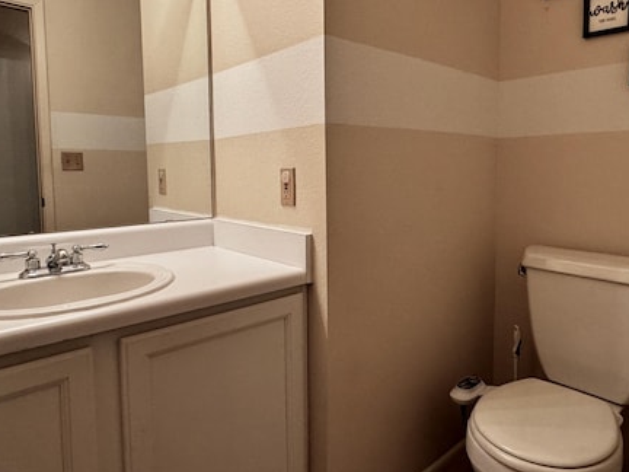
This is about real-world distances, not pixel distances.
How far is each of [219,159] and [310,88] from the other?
55 cm

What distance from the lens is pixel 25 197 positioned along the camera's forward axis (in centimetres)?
128

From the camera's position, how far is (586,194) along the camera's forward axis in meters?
1.46

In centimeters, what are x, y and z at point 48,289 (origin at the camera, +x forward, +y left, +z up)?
(119, 70, -14)

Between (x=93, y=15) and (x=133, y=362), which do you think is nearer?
(x=133, y=362)

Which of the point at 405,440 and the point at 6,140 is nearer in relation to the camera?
the point at 6,140

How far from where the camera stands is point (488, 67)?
5.20 ft

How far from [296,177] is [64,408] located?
0.74 metres

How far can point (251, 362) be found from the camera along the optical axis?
114 centimetres

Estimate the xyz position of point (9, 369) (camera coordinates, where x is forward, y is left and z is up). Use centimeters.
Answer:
(81, 54, -23)

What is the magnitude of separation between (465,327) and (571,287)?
1.42 feet

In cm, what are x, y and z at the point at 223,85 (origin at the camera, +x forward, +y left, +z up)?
(148, 32, 53)

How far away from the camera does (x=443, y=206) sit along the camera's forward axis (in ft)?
4.87

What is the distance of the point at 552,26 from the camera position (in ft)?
4.79

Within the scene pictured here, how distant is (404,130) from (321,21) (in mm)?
419

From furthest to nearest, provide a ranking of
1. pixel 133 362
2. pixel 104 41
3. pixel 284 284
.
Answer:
pixel 104 41, pixel 284 284, pixel 133 362

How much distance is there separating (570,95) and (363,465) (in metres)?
1.40

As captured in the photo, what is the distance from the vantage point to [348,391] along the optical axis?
4.17ft

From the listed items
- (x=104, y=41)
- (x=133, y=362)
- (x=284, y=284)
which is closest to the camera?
(x=133, y=362)

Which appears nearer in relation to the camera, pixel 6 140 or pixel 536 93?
pixel 6 140

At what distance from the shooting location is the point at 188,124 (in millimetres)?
1563

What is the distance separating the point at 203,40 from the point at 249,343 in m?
1.06

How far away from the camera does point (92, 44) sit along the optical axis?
1.38 meters
